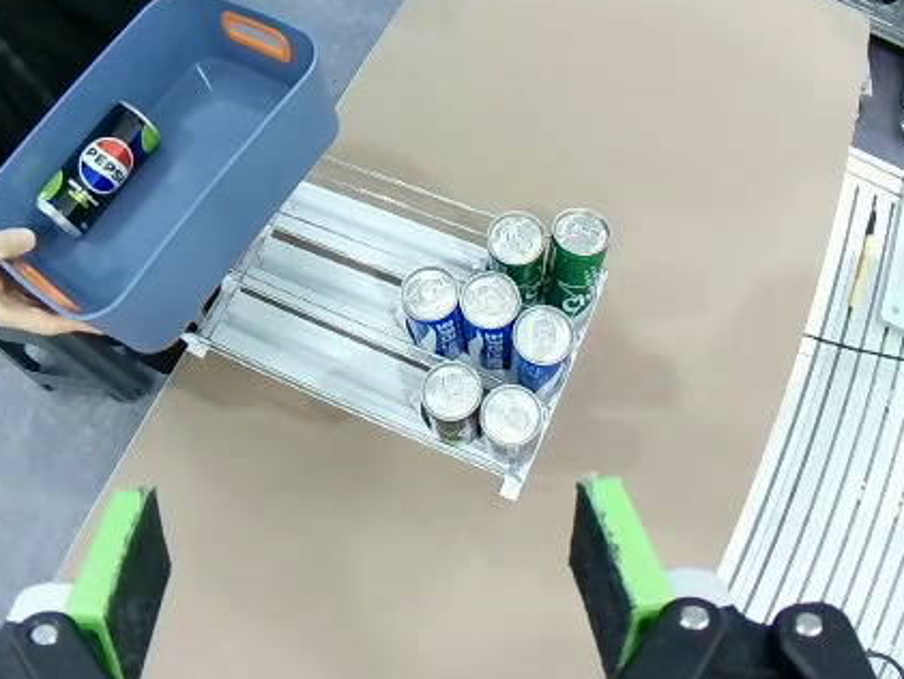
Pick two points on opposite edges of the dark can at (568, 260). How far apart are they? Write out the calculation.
Actual size ~ 4.8 cm
Edge pixels: (548, 256), (601, 268)
Apparent size = sqrt((601 - 548)**2 + (268 - 256)**2) = 54 px
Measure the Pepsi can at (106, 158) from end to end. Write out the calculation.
Actual size ~ 11.9 cm
Edge pixels: (54, 222), (142, 116)
Apparent size = sqrt((142 - 54)**2 + (222 - 116)**2) = 138 px
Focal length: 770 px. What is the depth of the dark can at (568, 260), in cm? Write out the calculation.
Depth = focal length * actual size / apparent size = 770 * 4.8 / 54 = 68.4 cm
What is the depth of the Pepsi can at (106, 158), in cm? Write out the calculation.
Depth = focal length * actual size / apparent size = 770 * 11.9 / 138 = 66.4 cm
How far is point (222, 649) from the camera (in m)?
0.689
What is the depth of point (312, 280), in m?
0.831
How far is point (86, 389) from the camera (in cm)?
179.6
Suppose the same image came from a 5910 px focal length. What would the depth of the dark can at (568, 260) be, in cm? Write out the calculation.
Depth = focal length * actual size / apparent size = 5910 * 4.8 / 54 = 525.3 cm
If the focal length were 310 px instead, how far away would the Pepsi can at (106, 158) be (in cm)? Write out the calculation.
Depth = focal length * actual size / apparent size = 310 * 11.9 / 138 = 26.7 cm
